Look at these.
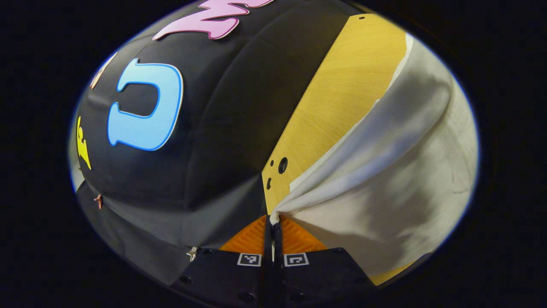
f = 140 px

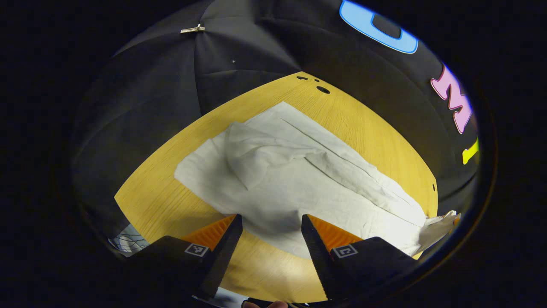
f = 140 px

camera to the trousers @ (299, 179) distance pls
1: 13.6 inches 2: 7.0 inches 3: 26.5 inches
2

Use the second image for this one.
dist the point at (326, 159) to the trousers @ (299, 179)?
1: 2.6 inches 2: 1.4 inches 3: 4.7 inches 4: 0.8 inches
1

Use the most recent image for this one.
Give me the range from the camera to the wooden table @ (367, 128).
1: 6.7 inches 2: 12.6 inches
2

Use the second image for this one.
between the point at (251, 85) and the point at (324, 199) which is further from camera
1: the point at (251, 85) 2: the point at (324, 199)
1

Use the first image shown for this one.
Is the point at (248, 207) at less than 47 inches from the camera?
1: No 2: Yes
2

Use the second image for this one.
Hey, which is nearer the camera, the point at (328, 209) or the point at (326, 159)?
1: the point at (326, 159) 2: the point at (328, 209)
2

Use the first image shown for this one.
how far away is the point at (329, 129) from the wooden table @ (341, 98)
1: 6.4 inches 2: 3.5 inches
2

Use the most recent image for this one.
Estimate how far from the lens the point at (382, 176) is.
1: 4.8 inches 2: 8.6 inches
2

